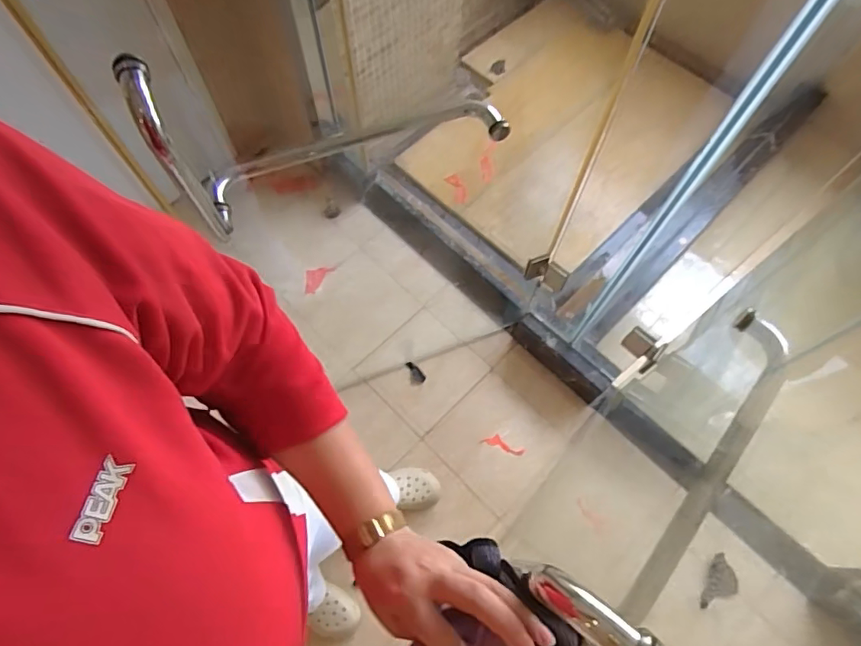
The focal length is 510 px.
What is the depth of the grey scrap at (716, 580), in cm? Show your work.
Endpoints: (723, 552), (701, 608)
Actual span ≈ 14.5 cm
Span in the image = √((723 − 701)² + (608 − 552)²) = 60 px
Distance = focal length × actual span / span in the image = 510 × 14.5 / 60 = 123.2 cm
